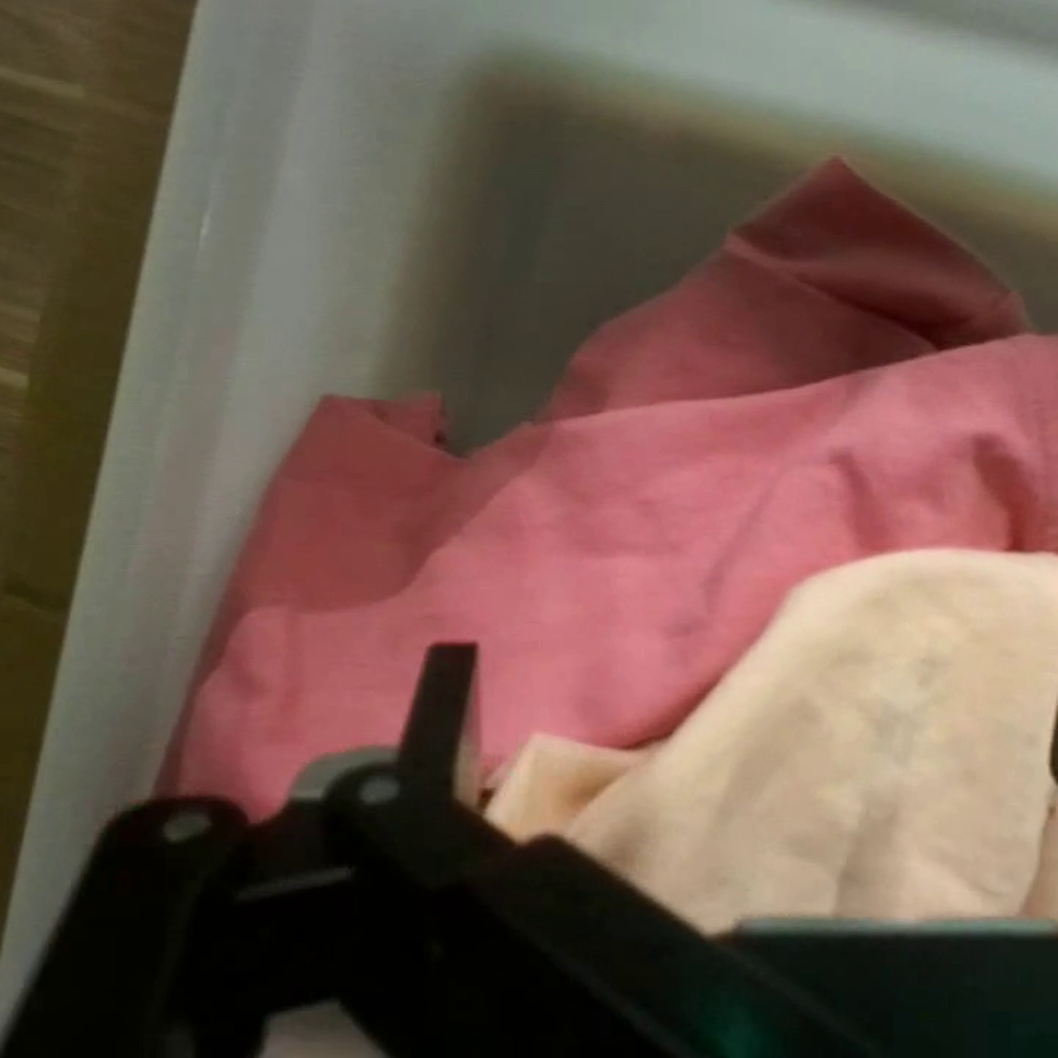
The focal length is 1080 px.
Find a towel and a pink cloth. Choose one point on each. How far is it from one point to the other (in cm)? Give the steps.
Towel: at (848, 795), depth ~ 20.9 cm
Pink cloth: at (822, 413), depth ~ 24.2 cm
Offset across the image ~ 7.8 cm
Depth offset = 24.2 - 20.9 = 3.3 cm
Distance = sqrt(offset across the image**2 + depth offset**2) = sqrt(7.8**2 + 3.3**2) = 8.5 cm
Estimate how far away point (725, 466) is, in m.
0.245
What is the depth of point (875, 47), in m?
0.256
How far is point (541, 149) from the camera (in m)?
0.294
